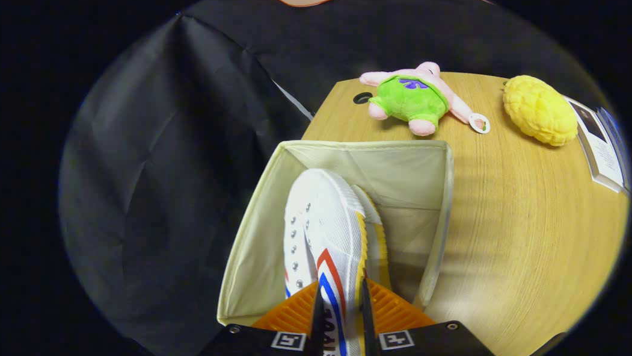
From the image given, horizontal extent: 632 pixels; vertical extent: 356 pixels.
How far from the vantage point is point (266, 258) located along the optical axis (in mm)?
233

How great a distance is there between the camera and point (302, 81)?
2.749ft

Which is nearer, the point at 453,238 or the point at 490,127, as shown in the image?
the point at 453,238

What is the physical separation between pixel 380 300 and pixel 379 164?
6.43 inches

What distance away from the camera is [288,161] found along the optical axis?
0.269 metres

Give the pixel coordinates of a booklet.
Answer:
(601, 145)

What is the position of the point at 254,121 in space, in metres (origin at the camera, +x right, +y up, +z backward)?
(-0.275, 0.287, -0.818)

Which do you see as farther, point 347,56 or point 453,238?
point 347,56

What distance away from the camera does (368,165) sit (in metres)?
0.226

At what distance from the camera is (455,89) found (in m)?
0.380

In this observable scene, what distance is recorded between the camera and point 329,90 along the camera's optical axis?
848 mm

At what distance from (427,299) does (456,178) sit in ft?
0.884

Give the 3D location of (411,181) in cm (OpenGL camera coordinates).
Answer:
(11.4, -0.2, -21.8)

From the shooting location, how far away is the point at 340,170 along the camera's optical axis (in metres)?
0.260

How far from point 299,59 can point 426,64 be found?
536mm

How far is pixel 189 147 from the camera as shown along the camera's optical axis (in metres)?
0.623

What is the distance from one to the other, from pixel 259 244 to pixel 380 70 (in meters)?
0.774

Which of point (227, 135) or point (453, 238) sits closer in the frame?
point (453, 238)
